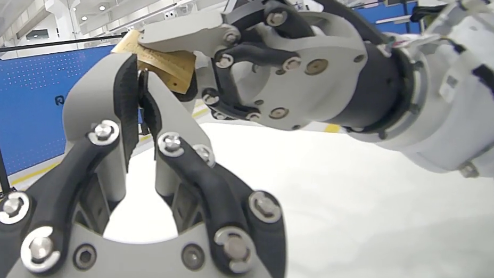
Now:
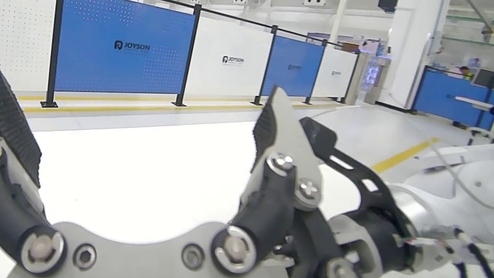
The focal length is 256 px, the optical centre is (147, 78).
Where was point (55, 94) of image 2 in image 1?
[9, 179]
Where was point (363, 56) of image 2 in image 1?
hidden
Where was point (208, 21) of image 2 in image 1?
hidden
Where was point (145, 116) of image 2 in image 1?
hidden
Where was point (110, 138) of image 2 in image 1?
hidden
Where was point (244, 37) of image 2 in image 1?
hidden
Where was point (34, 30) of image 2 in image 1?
out of view
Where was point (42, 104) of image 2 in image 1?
out of view
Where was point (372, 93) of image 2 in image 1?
hidden
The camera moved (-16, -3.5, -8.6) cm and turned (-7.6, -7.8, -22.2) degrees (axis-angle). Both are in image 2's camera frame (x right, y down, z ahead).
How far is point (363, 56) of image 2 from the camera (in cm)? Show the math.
Match in image 1: hidden, so can't triangulate
Depth ~ 466.3 cm
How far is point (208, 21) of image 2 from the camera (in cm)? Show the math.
Match in image 1: hidden, so can't triangulate
Depth ~ 297.6 cm
